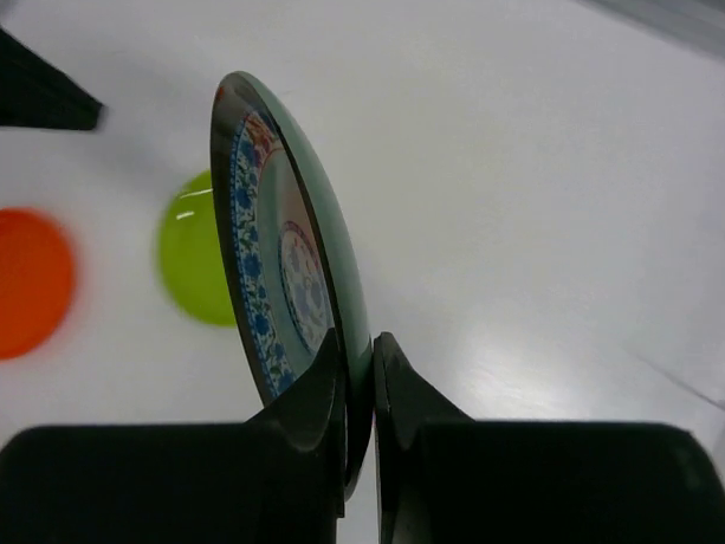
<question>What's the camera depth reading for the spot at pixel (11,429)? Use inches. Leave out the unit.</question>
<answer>17.6</answer>
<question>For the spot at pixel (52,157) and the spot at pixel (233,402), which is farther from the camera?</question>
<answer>spot at pixel (52,157)</answer>
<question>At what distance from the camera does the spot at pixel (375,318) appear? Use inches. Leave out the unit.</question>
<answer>15.7</answer>
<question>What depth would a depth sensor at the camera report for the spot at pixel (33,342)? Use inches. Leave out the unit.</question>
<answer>17.7</answer>
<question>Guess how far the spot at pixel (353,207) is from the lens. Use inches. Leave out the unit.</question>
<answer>16.5</answer>
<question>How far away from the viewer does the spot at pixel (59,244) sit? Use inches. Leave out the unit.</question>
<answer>18.4</answer>
